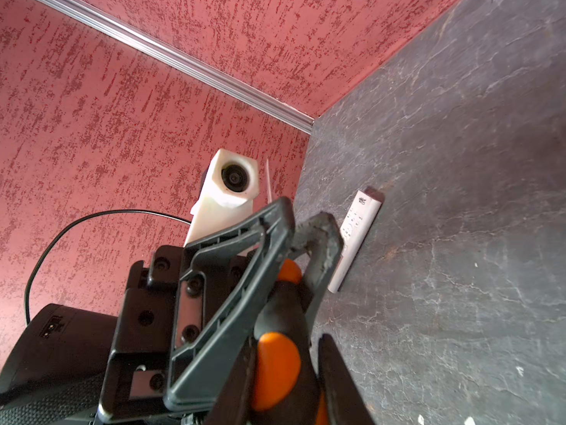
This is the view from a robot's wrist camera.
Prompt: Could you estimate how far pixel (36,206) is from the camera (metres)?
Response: It's 0.572 metres away.

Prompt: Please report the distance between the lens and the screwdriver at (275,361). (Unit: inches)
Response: 3.0 inches or so.

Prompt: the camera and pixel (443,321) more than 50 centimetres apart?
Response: no

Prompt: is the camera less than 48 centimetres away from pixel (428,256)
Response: yes

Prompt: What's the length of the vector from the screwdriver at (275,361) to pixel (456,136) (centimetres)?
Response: Around 33.1 centimetres, point to point.

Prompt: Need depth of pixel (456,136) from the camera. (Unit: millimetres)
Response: Roughly 302 millimetres from the viewpoint.

